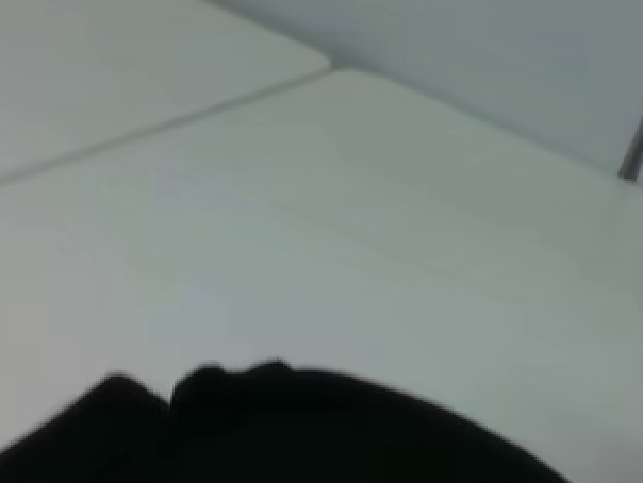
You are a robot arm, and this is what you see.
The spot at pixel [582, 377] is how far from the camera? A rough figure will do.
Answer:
551 millimeters.
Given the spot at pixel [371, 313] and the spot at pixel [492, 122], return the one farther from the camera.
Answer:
The spot at pixel [492, 122].
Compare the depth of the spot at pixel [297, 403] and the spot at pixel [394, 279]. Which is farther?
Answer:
The spot at pixel [394, 279].
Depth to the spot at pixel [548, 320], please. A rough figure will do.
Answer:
593 millimeters.
